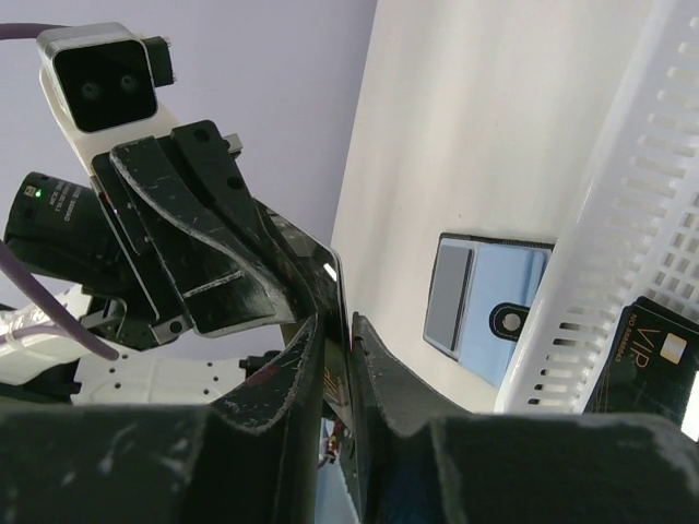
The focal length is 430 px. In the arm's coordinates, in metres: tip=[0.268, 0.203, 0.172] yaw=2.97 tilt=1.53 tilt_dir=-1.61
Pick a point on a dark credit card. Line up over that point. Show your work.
Dark credit card: at (649, 376)
Where the gripper would land: (648, 367)
Gap right in the picture ≈ -0.001 m
Gap up in the picture ≈ -0.003 m
Picture right, in the arm's axes = (cos(yaw), sin(yaw)) = (cos(2.97), sin(2.97)) = (-0.985, 0.171)
Picture up, in the arm's axes = (-sin(yaw), cos(yaw)) = (-0.171, -0.985)
Move = gap right × picture right + gap up × picture up = -0.001 × (-0.985, 0.171) + (-0.003) × (-0.171, -0.985) = (0.001, 0.003) m
Goal = tip + move = (0.268, 0.203) + (0.001, 0.003) = (0.269, 0.206) m
Length of the move = √(0.001² + 0.003²) = 0.003 m
Lined up before the move (within 0.02 m)? 0.003 < 0.02, so yes
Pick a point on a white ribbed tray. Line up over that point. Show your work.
White ribbed tray: at (629, 245)
Where the gripper would land: (648, 367)
Gap right in the picture ≈ 0.013 m, ignoring height (the point only appears left of the landing spot because of the viewpoint)
Gap up in the picture ≈ 0.059 m
Picture right, in the arm's axes = (cos(yaw), sin(yaw)) = (cos(2.97), sin(2.97)) = (-0.985, 0.171)
Picture up, in the arm's axes = (-sin(yaw), cos(yaw)) = (-0.171, -0.985)
Move = gap right × picture right + gap up × picture up = 0.013 × (-0.985, 0.171) + 0.059 × (-0.171, -0.985) = (-0.023, -0.056) m
Goal = tip + move = (0.268, 0.203) + (-0.023, -0.056) = (0.245, 0.147) m
Length of the move = √((-0.023)² + (-0.056)²) = 0.061 m
Lined up before the move (within 0.02 m)? 0.061 ≥ 0.02, so no
